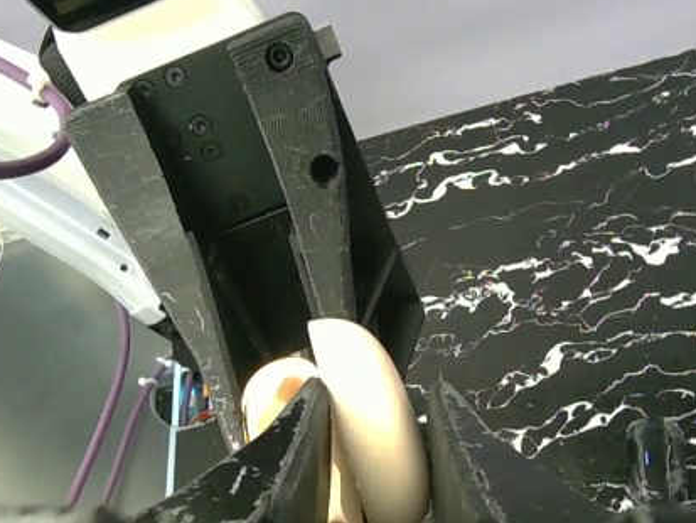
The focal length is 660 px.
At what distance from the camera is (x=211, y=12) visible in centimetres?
19.7

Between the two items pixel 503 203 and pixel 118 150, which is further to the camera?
pixel 503 203

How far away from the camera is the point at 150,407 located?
0.624 m

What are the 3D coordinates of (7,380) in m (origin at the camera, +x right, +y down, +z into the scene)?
(-0.355, 0.125, 0.700)

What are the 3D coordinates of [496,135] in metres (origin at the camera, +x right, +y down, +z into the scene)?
(0.157, -0.132, 0.698)

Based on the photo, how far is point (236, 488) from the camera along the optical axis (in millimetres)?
84

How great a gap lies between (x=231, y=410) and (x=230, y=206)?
6.9 cm

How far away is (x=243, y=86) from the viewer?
0.637 ft

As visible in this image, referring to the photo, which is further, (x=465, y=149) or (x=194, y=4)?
(x=465, y=149)

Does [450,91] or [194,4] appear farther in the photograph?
[450,91]

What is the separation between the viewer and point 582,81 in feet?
2.322

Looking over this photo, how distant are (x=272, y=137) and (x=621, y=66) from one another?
24.99 inches

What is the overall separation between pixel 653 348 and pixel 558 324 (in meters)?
0.078

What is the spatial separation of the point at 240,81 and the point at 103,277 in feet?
1.072

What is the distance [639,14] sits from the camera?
2.286 feet

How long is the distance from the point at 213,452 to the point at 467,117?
0.435 m

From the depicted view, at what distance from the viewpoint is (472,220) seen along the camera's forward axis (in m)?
0.643

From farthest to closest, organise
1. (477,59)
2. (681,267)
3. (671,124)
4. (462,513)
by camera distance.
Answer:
(477,59)
(671,124)
(681,267)
(462,513)

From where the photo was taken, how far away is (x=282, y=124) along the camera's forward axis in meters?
0.182

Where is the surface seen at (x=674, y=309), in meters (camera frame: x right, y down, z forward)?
(0.271, 0.040, 0.529)

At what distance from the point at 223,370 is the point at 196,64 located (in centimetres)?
8.7

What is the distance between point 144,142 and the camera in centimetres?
18.5

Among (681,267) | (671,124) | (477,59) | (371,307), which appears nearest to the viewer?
(371,307)
